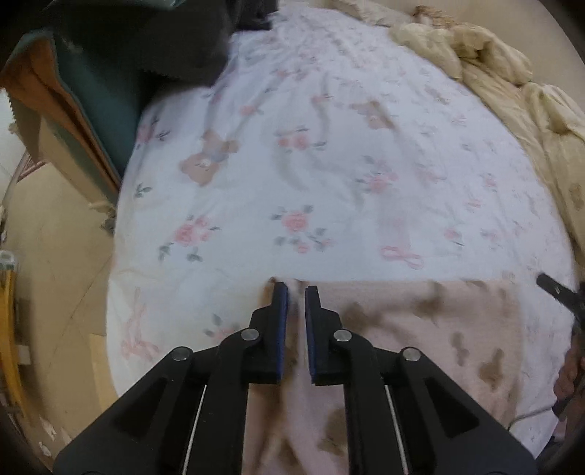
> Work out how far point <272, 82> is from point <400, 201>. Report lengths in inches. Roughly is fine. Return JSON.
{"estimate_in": 9}
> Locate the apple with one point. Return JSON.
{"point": null}
